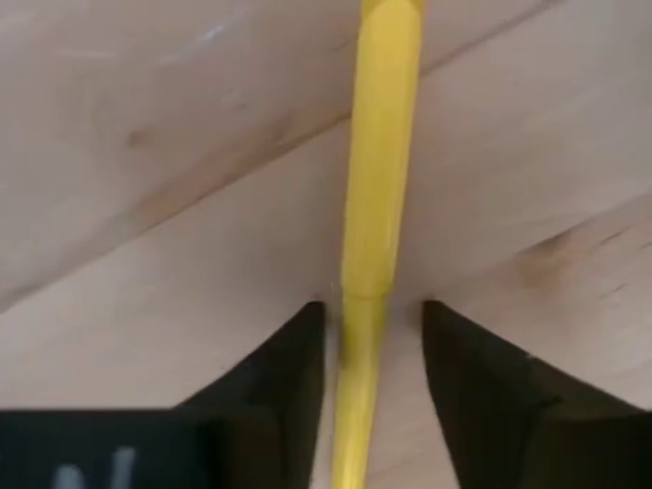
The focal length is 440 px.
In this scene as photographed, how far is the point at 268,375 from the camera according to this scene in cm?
6.8

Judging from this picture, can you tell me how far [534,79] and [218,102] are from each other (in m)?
0.063

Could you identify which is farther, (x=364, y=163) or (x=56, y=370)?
(x=56, y=370)

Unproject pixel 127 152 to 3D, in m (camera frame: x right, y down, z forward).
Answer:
(-0.041, -0.019, 0.092)

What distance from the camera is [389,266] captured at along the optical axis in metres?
0.090

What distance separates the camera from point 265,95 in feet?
0.287

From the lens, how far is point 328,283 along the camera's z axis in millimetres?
102

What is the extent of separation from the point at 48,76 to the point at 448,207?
0.280 feet

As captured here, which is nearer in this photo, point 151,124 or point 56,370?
point 151,124

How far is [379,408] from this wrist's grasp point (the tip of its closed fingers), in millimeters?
24

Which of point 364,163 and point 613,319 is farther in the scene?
point 613,319

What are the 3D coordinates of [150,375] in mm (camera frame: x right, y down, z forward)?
(-45, 34, 113)

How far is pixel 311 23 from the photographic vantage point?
83 mm

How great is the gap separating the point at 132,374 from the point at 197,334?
22 mm

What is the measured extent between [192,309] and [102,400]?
39mm

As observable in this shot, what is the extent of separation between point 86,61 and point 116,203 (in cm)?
2.8

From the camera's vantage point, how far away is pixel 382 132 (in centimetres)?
7.9

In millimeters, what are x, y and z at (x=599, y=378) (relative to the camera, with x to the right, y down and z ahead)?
(71, 35, 111)

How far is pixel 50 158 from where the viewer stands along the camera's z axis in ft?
0.306

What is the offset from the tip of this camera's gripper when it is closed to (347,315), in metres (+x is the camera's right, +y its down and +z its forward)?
(-0.008, -0.005, -0.014)

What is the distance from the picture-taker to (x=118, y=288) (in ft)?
0.342

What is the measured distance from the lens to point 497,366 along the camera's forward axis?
7.0 cm

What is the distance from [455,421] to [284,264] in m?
0.049

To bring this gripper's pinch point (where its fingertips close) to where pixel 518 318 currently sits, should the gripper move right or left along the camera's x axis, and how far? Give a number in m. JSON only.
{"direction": "right", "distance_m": 0.034}

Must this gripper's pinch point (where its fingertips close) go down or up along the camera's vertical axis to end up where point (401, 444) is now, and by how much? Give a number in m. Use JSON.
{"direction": "down", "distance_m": 0.035}
